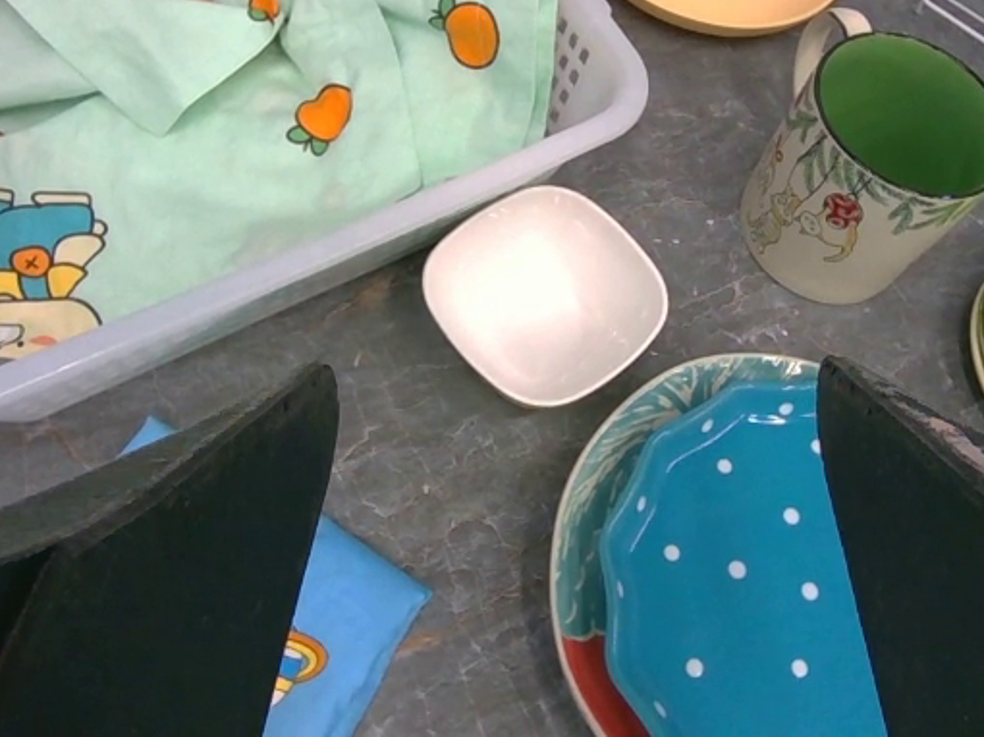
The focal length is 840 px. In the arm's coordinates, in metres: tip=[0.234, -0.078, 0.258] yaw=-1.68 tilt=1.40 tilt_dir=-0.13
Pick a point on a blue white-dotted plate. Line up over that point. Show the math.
Blue white-dotted plate: pixel (732, 639)
Where the gripper would land: (481, 601)
Offset right in the picture ≈ 0.103 m
Offset up in the picture ≈ -0.017 m
Picture right, in the arm's axes = (cos(yaw), sin(yaw)) = (cos(-1.68), sin(-1.68)) = (-0.109, -0.994)
Picture up, in the arm's axes = (-sin(yaw), cos(yaw)) = (0.994, -0.109)
Move = offset right * picture right + offset up * picture up = 0.103 * (-0.109, -0.994) + (-0.017) * (0.994, -0.109) = (-0.028, -0.101) m
Target = tip + move = (0.234, -0.078) + (-0.028, -0.101) = (0.206, -0.179) m
Length of the move = sqrt((-0.028)^2 + (-0.101)^2) = 0.105 m
Lined up before moving (within 0.02 m)? 0.105 >= 0.02, so no
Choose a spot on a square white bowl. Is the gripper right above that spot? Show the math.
Square white bowl: pixel (545, 292)
Where the gripper would land: (481, 601)
Offset right in the picture ≈ 0.022 m
Offset up in the picture ≈ 0.143 m
Picture right, in the arm's axes = (cos(yaw), sin(yaw)) = (cos(-1.68), sin(-1.68)) = (-0.109, -0.994)
Picture up, in the arm's axes = (-sin(yaw), cos(yaw)) = (0.994, -0.109)
Move = offset right * picture right + offset up * picture up = 0.022 * (-0.109, -0.994) + 0.143 * (0.994, -0.109) = (0.140, -0.037) m
Target = tip + move = (0.234, -0.078) + (0.140, -0.037) = (0.374, -0.115) m
Length of the move = sqrt(0.140^2 + (-0.037)^2) = 0.145 m
Lined up (within 0.02 m)? 0.145 >= 0.02, so no
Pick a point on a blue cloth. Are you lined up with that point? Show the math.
Blue cloth: pixel (363, 600)
Where the gripper would land: (481, 601)
Offset right in the picture ≈ -0.050 m
Offset up in the picture ≈ -0.003 m
Picture right, in the arm's axes = (cos(yaw), sin(yaw)) = (cos(-1.68), sin(-1.68)) = (-0.109, -0.994)
Picture up, in the arm's axes = (-sin(yaw), cos(yaw)) = (0.994, -0.109)
Move = offset right * picture right + offset up * picture up = -0.050 * (-0.109, -0.994) + (-0.003) * (0.994, -0.109) = (0.002, 0.050) m
Target = tip + move = (0.234, -0.078) + (0.002, 0.050) = (0.236, -0.028) m
Length of the move = sqrt(0.002^2 + 0.050^2) = 0.050 m
Lined up (within 0.02 m)? 0.050 >= 0.02, so no
